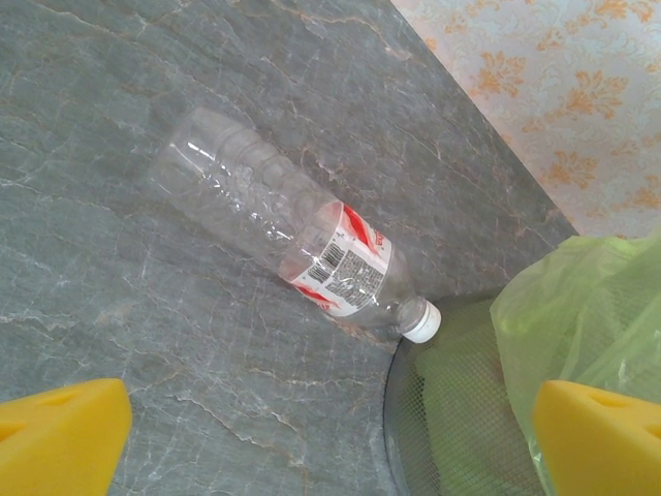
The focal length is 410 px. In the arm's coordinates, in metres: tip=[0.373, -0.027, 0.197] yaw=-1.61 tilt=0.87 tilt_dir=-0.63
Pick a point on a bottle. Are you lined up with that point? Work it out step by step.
Bottle: at (217, 171)
Going straight down, the gripper lands at: (166, 368)
Offset right in the image ≈ 0.006 m
Offset up in the image ≈ 0.107 m
Image right, in the arm's axes = (cos(yaw), sin(yaw)) = (cos(-1.61), sin(-1.61)) = (-0.039, -0.999)
Image up, in the arm's axes = (-sin(yaw), cos(yaw)) = (0.999, -0.039)
Move = offset right × image right + offset up × image up = 0.006 × (-0.039, -0.999) + 0.107 × (0.999, -0.039) = (0.107, -0.010) m
New position = tip + move = (0.373, -0.027) + (0.107, -0.010) = (0.480, -0.037) m
Length of the move = √(0.107² + (-0.010)²) = 0.107 m
Lined up (within 0.02 m)? 0.107 ≥ 0.02, so no
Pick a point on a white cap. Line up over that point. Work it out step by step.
White cap: at (428, 326)
Going straight down, the gripper lands at: (166, 368)
Offset right in the image ≈ 0.171 m
Offset up in the image ≈ 0.027 m
Image right, in the arm's axes = (cos(yaw), sin(yaw)) = (cos(-1.61), sin(-1.61)) = (-0.039, -0.999)
Image up, in the arm's axes = (-sin(yaw), cos(yaw)) = (0.999, -0.039)
Move = offset right × image right + offset up × image up = 0.171 × (-0.039, -0.999) + 0.027 × (0.999, -0.039) = (0.020, -0.172) m
New position = tip + move = (0.373, -0.027) + (0.020, -0.172) = (0.393, -0.199) m
Length of the move = √(0.020² + (-0.172)²) = 0.173 m
Lined up before moving (within 0.02 m)? 0.173 ≥ 0.02, so no
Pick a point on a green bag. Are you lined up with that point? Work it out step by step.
Green bag: at (576, 319)
Going straight down, the gripper lands at: (166, 368)
Offset right in the image ≈ 0.167 m
Offset up in the image ≈ 0.024 m
Image right, in the arm's axes = (cos(yaw), sin(yaw)) = (cos(-1.61), sin(-1.61)) = (-0.039, -0.999)
Image up, in the arm's axes = (-sin(yaw), cos(yaw)) = (0.999, -0.039)
Move = offset right × image right + offset up × image up = 0.167 × (-0.039, -0.999) + 0.024 × (0.999, -0.039) = (0.017, -0.168) m
New position = tip + move = (0.373, -0.027) + (0.017, -0.168) = (0.390, -0.195) m
Length of the move = √(0.017² + (-0.168)²) = 0.169 m
Lined up (within 0.02 m)? 0.169 ≥ 0.02, so no
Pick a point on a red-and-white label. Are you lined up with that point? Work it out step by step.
Red-and-white label: at (343, 281)
Going straight down, the gripper lands at: (166, 368)
Offset right in the image ≈ 0.090 m
Offset up in the image ≈ 0.052 m
Image right, in the arm's axes = (cos(yaw), sin(yaw)) = (cos(-1.61), sin(-1.61)) = (-0.039, -0.999)
Image up, in the arm's axes = (-sin(yaw), cos(yaw)) = (0.999, -0.039)
Move = offset right × image right + offset up × image up = 0.090 × (-0.039, -0.999) + 0.052 × (0.999, -0.039) = (0.048, -0.092) m
New position = tip + move = (0.373, -0.027) + (0.048, -0.092) = (0.421, -0.119) m
Length of the move = √(0.048² + (-0.092)²) = 0.104 m
Lined up (within 0.02 m)? 0.104 ≥ 0.02, so no
